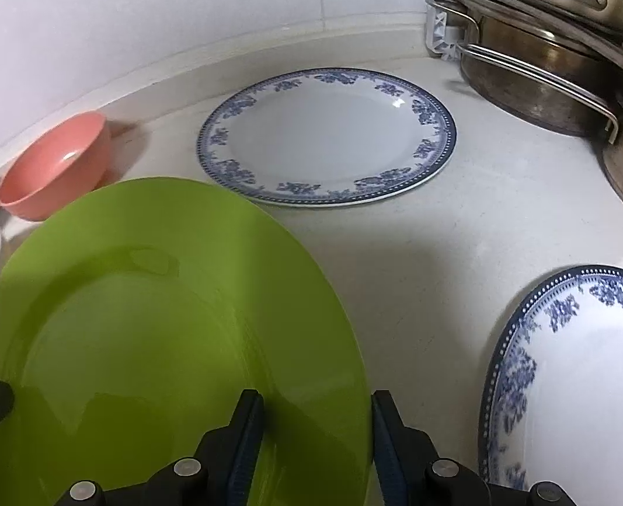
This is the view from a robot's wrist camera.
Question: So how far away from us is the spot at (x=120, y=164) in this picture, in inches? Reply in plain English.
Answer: It's about 11.6 inches away.

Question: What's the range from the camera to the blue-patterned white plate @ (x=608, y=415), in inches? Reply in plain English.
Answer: It's about 5.0 inches away.

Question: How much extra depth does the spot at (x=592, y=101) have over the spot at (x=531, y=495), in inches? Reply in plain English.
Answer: Depth difference is 6.1 inches.

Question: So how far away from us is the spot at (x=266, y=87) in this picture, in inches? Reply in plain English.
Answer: Somewhere near 12.8 inches.

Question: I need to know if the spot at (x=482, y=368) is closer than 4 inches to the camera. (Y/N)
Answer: N.

